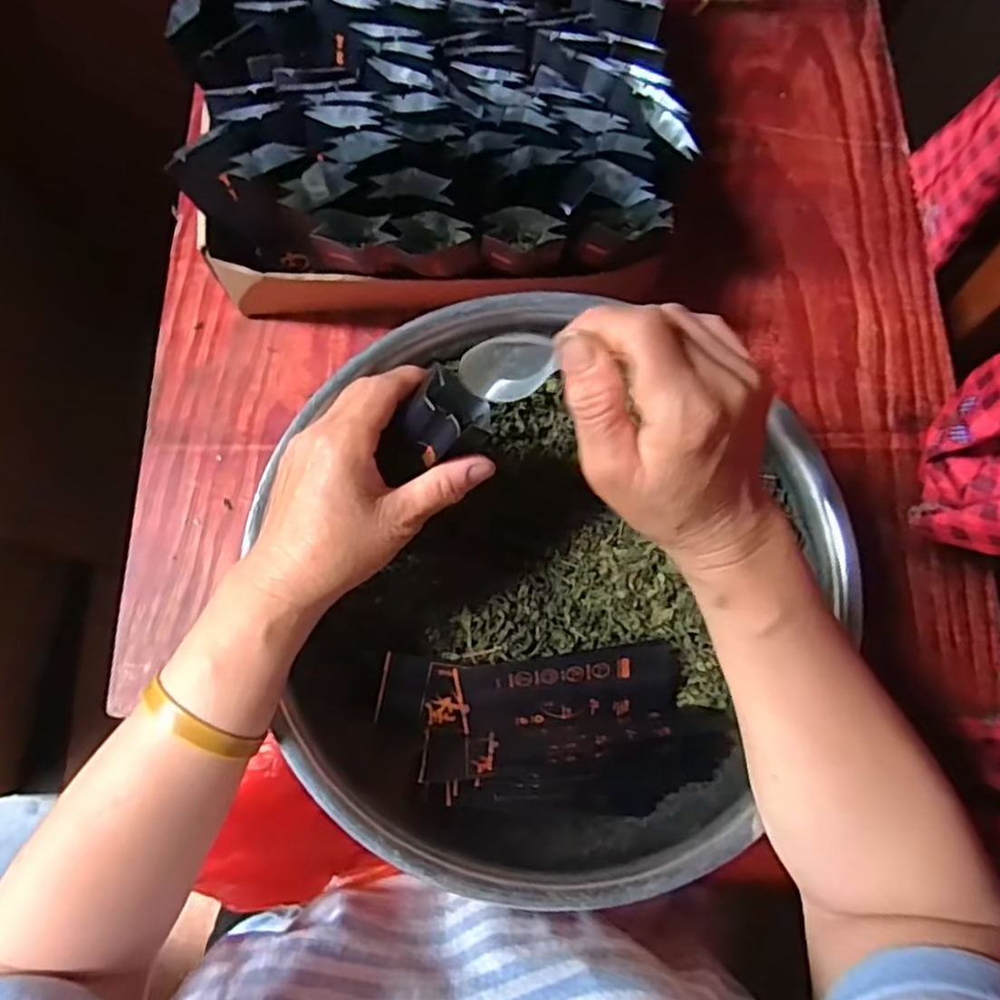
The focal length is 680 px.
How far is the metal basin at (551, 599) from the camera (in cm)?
42.0
